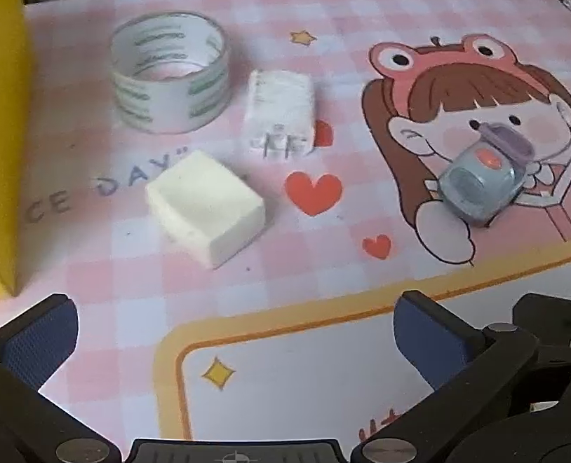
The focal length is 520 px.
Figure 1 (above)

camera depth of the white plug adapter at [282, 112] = 30.7 centimeters
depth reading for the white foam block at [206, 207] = 26.1 centimeters
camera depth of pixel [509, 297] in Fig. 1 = 27.4 centimeters
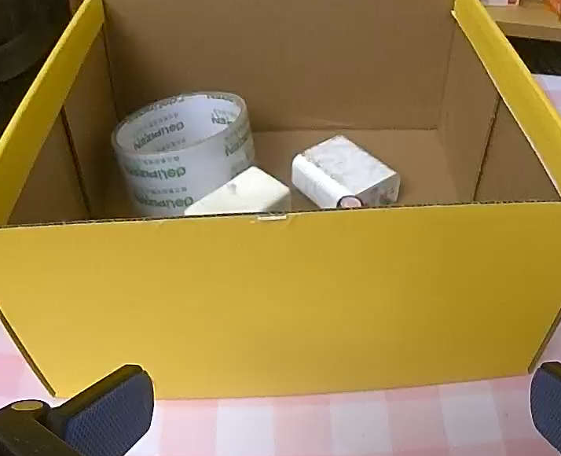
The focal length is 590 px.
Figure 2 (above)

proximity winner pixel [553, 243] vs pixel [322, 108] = pixel [553, 243]
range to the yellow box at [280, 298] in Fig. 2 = 21.3 centimeters
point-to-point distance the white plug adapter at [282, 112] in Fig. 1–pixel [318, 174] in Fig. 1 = 4.3 centimeters
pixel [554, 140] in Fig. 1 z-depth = 35.0 centimeters
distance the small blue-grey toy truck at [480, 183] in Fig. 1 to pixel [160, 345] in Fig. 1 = 18.8 centimeters
